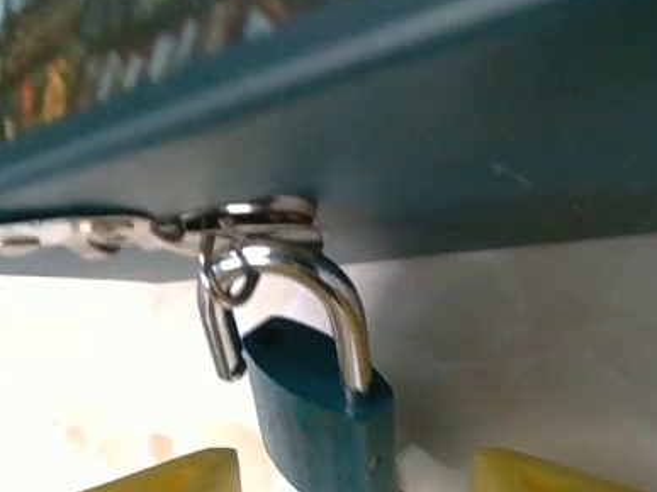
camera proximity pixel (589, 469) vs pixel (34, 435): pixel (589, 469)
front-most of pixel (165, 470), pixel (430, 443): pixel (165, 470)
pixel (78, 318) z distance from camera: 17.9 centimeters
depth at pixel (75, 401): 17.6 centimeters
distance from camera to pixel (391, 452): 9.3 centimeters
